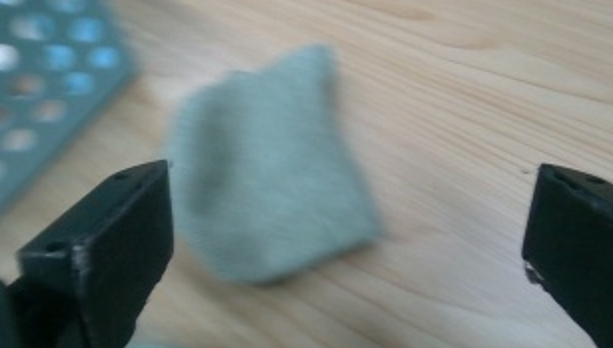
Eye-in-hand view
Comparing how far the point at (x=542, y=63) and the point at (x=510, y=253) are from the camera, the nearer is the point at (x=510, y=253).
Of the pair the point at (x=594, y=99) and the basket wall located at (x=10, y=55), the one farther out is the point at (x=594, y=99).
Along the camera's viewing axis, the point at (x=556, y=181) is 84 mm out.
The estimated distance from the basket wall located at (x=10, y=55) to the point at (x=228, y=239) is 91 mm.
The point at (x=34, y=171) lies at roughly 171 mm from the camera.
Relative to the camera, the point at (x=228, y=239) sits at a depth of 147 mm.
